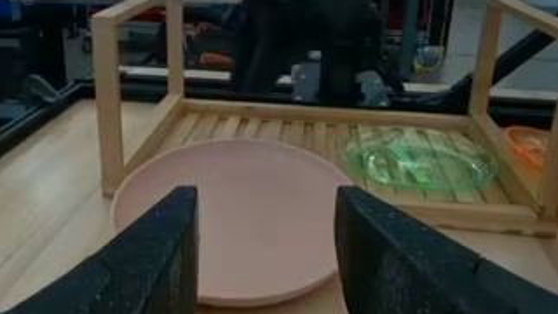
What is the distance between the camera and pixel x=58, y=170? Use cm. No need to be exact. approx. 57 centimeters
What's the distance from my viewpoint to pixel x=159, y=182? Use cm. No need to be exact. approx. 51 centimeters
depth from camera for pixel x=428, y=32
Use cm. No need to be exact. approx. 342 centimeters
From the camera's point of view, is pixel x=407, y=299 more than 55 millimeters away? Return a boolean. true
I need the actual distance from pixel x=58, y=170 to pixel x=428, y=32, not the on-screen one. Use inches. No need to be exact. approx. 124 inches
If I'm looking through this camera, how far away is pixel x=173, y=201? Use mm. approx. 95 millimeters
